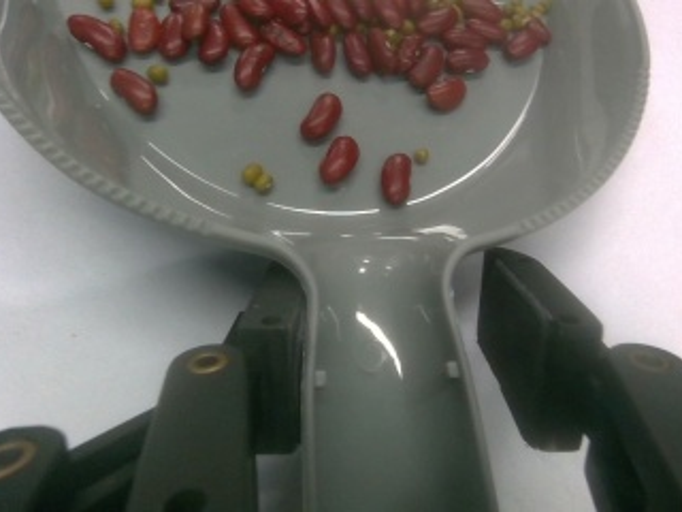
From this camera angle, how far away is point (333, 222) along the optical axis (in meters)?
0.10

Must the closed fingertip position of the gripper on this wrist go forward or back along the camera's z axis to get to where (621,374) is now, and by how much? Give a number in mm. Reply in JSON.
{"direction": "back", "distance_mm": 51}

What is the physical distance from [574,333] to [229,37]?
0.374 feet

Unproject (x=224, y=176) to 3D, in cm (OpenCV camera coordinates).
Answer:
(-2.6, -1.8, 10.6)

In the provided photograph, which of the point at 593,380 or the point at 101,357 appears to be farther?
the point at 101,357

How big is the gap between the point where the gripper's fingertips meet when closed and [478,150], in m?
0.04

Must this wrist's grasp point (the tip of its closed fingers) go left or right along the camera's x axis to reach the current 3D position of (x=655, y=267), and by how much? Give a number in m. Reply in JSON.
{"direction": "right", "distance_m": 0.082}

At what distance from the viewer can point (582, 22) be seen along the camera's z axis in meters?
0.15

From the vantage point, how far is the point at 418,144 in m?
0.12

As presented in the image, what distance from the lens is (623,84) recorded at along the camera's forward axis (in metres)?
0.12

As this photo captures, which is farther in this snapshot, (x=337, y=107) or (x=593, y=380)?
(x=337, y=107)

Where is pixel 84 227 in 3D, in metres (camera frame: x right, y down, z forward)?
(-0.063, -0.007, 0.115)

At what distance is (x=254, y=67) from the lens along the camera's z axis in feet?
0.40

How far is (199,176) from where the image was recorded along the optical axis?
105 millimetres

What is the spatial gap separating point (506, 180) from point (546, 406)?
6.4cm

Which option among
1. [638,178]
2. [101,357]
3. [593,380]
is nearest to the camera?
[593,380]

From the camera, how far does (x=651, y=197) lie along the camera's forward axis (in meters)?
0.15

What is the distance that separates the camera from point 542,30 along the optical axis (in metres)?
0.15

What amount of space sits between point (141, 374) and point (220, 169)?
1.96 inches

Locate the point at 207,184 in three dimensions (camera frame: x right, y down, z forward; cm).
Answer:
(-3.0, -1.6, 10.4)

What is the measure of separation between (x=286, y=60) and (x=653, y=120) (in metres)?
0.13

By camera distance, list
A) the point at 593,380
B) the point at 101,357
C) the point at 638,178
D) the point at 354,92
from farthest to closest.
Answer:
the point at 638,178 > the point at 354,92 > the point at 101,357 > the point at 593,380

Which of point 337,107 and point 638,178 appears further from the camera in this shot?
point 638,178

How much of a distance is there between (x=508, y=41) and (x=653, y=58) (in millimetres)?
73

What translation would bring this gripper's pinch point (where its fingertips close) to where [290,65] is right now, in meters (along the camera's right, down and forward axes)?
(-0.027, -0.060, 0.015)

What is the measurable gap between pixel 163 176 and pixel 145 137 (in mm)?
13

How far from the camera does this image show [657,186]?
0.487 feet
